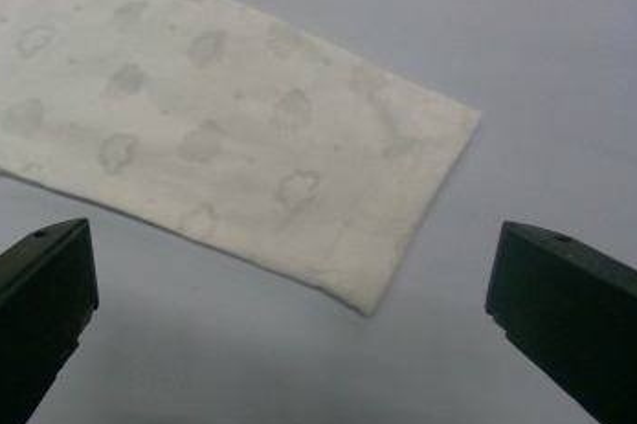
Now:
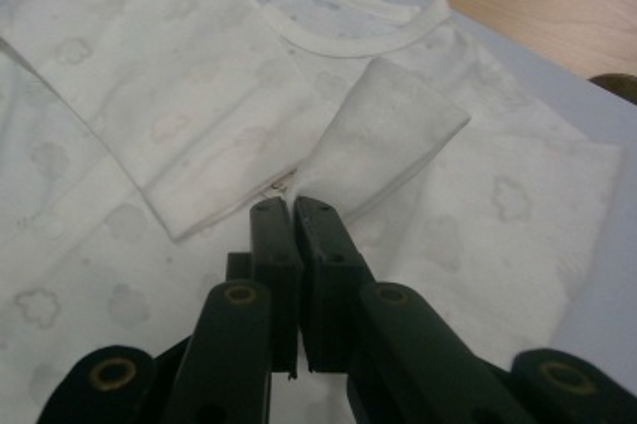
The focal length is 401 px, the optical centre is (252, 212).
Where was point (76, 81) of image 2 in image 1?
out of view
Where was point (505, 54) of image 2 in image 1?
out of view
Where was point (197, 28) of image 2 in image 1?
out of view
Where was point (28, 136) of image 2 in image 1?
out of view
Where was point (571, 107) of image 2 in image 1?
out of view
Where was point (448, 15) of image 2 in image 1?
out of view
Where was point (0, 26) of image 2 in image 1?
out of view
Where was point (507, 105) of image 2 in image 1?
out of view
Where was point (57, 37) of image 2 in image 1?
out of view
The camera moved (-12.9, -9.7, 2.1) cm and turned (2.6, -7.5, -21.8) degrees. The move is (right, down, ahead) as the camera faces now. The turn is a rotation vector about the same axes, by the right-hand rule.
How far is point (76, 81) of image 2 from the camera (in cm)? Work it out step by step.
In image 1: out of view, so can't triangulate
Depth ≈ 18.7 cm
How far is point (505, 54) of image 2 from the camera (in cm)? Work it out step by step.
In image 1: out of view, so can't triangulate
Depth ≈ 18.9 cm
